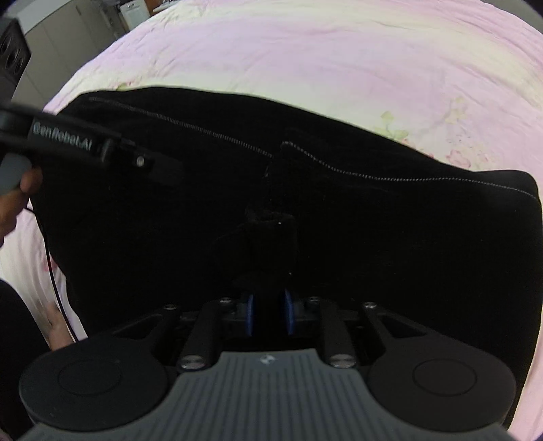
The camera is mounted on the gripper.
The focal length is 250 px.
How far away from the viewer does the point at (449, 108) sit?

~25.9 cm.

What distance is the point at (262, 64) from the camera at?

~35.3 cm.

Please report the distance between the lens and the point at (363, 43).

~35.3 cm.

